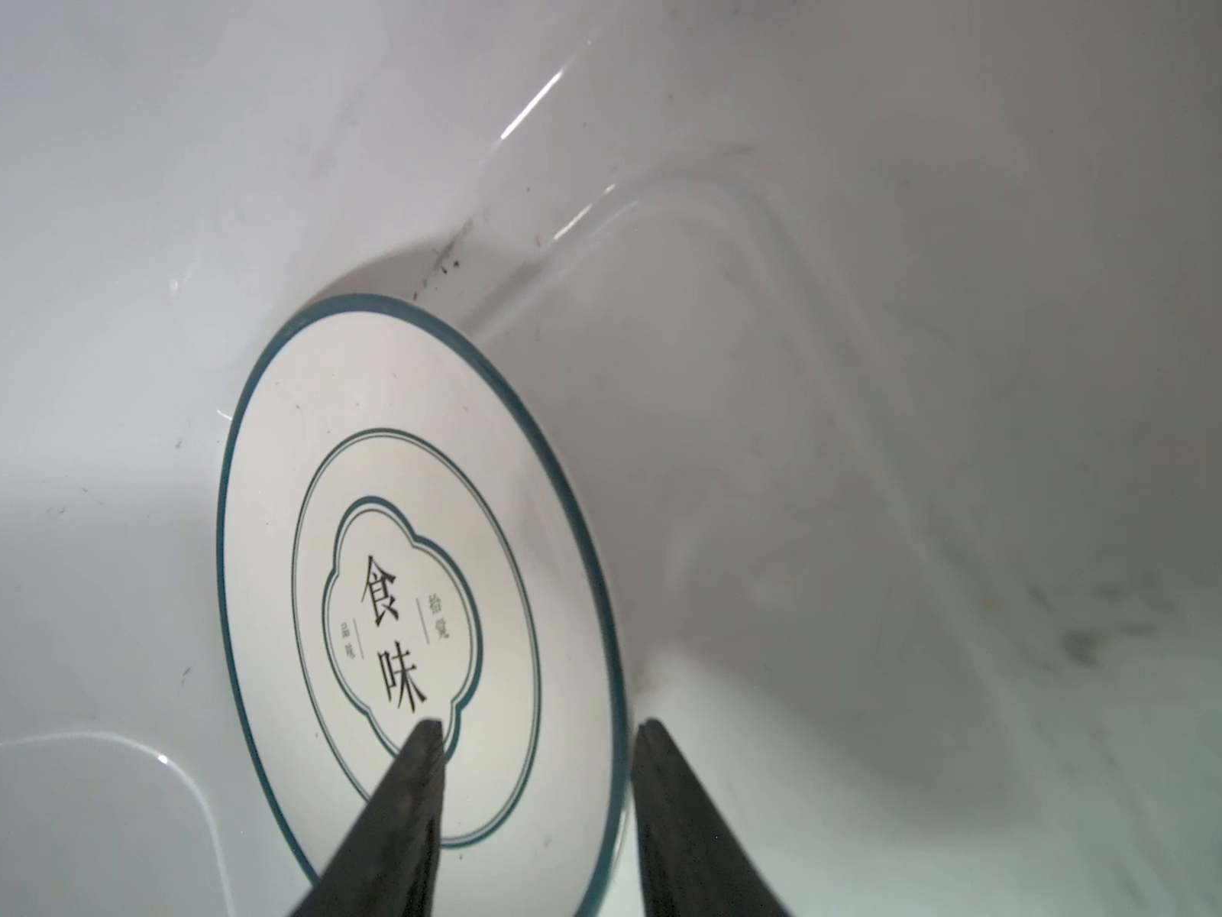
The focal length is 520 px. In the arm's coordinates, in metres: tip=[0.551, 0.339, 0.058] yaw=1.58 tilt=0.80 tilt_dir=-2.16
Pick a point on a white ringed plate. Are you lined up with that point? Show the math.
White ringed plate: pixel (411, 556)
Where the gripper would land if it went straight down: (606, 690)
Gap right in the image ≈ -0.063 m
Gap up in the image ≈ 0.019 m
Image right, in the arm's axes = (cos(yaw), sin(yaw)) = (cos(1.58), sin(1.58)) = (-0.009, 1.000)
Image up, in the arm's axes = (-sin(yaw), cos(yaw)) = (-1.000, -0.009)
Move = gap right × image right + gap up × image up = -0.063 × (-0.009, 1.000) + 0.019 × (-1.000, -0.009) = (-0.018, -0.063) m
New position = tip + move = (0.551, 0.339) + (-0.018, -0.063) = (0.533, 0.276) m
Distance to move = √((-0.018)² + (-0.063)²) = 0.066 m
Lined up (within 0.02 m)? 0.066 ≥ 0.02, so no
